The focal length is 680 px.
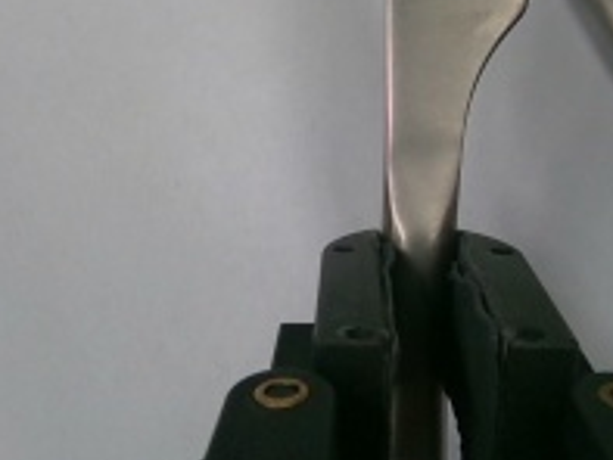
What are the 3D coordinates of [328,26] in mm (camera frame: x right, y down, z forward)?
(5, -43, 143)

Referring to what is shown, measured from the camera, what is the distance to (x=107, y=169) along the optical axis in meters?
0.14

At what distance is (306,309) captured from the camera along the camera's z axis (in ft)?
0.44

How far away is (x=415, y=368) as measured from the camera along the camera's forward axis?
0.309 ft

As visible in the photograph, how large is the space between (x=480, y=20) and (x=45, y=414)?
11.2 centimetres

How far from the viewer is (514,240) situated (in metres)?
0.13

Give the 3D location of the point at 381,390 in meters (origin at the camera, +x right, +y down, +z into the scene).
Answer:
(0.008, 0.017, 0.073)

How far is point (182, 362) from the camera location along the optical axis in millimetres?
137

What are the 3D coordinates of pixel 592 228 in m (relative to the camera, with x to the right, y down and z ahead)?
(0.056, 0.000, 0.129)

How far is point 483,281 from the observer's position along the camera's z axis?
0.275 feet

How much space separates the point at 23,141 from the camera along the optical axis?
0.490 ft

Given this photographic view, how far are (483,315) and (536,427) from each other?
0.01m

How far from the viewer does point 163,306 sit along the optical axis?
139mm

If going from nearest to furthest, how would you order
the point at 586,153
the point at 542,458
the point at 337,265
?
the point at 542,458 < the point at 337,265 < the point at 586,153

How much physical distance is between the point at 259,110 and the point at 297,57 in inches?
0.54

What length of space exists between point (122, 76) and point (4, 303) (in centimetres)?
5.4

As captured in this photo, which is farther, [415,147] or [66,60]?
[66,60]

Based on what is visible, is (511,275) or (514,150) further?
(514,150)

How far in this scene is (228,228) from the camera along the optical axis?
0.458 ft

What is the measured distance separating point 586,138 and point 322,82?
0.06 metres

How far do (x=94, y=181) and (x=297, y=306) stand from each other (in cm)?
5.1

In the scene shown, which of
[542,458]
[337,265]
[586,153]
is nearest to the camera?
[542,458]
